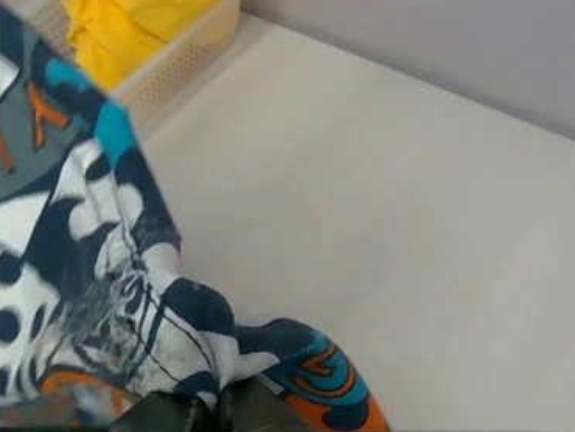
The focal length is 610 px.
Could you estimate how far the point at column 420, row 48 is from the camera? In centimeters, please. 80.8 cm
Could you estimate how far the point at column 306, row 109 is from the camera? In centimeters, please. 83.2 cm
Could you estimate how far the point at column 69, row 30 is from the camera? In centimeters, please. 82.6 cm
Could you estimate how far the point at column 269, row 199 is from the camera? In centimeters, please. 75.0 cm
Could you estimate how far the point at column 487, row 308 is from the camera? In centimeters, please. 64.9 cm
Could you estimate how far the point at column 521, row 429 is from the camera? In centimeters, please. 57.6 cm
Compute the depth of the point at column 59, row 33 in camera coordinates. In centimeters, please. 90.3 cm
